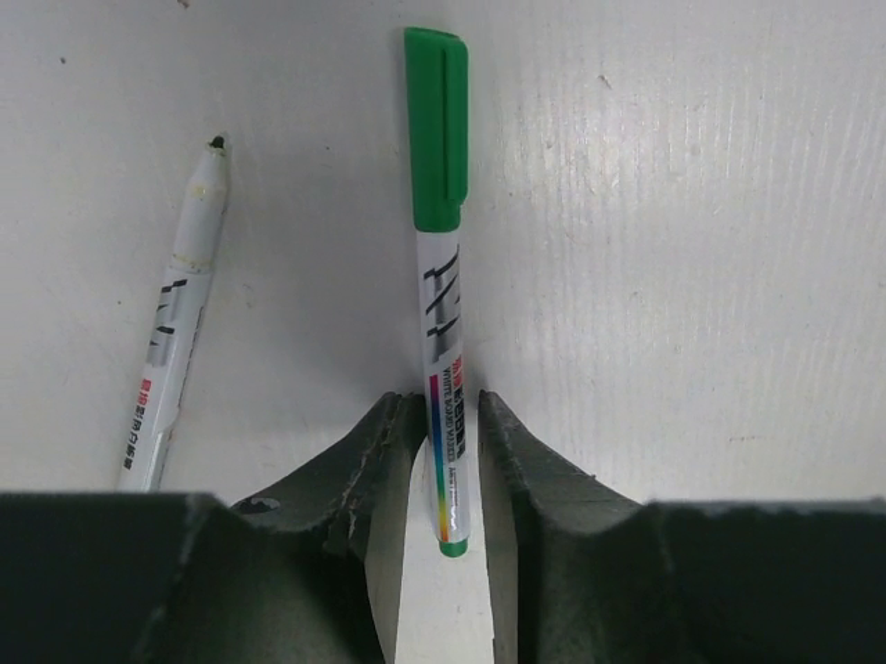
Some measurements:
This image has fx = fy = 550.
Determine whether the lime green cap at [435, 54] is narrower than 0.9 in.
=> yes
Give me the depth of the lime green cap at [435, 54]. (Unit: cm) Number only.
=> 10.7
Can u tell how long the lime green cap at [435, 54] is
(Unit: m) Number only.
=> 0.040
